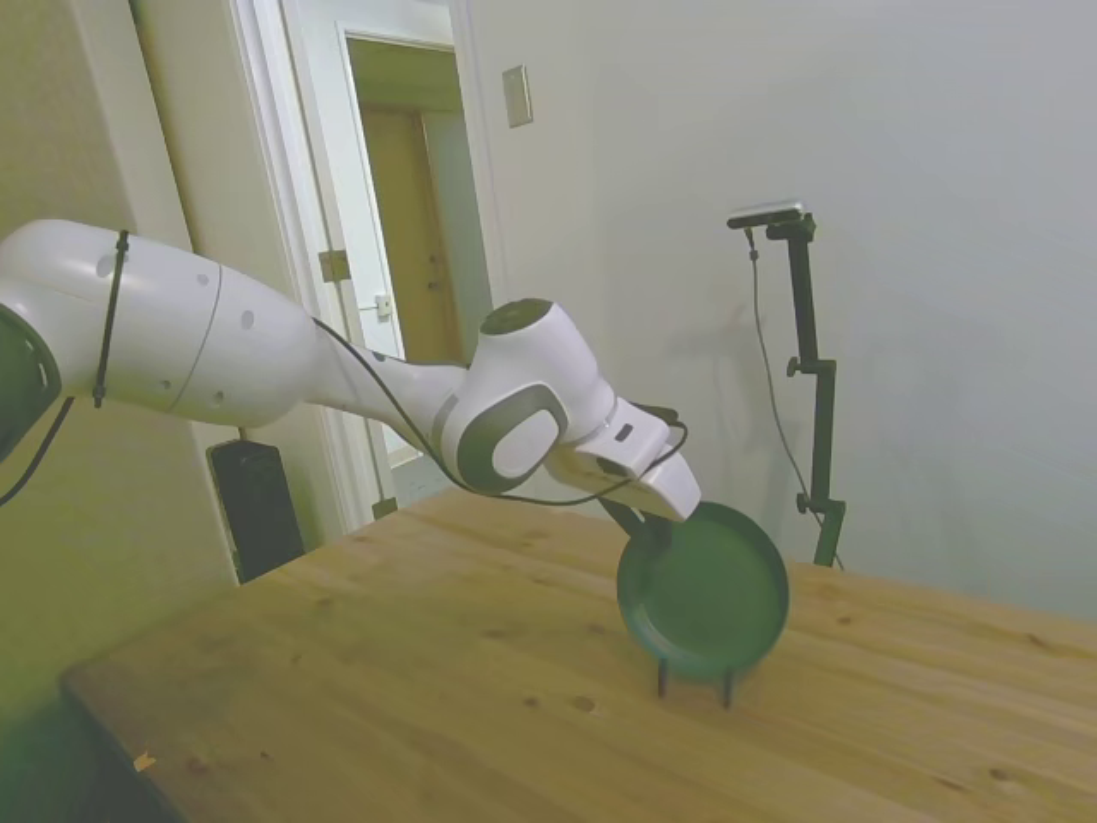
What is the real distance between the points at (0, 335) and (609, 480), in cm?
51.2
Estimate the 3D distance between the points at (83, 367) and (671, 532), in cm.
57.7
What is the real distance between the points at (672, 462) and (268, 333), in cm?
37.9
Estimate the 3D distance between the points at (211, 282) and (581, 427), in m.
0.337
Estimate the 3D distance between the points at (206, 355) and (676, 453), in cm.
41.5
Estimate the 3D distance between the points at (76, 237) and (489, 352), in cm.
30.1
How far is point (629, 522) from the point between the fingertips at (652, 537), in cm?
3.2
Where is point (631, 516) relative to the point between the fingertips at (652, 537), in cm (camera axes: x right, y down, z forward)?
-2.4, -2.4, 0.4
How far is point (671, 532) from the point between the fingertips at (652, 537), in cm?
3.9
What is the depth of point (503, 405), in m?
0.576
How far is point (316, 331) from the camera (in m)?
0.495
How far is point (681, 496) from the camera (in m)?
0.654
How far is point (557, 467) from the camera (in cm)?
77.1
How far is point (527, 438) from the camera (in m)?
0.584
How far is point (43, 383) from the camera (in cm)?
36.2
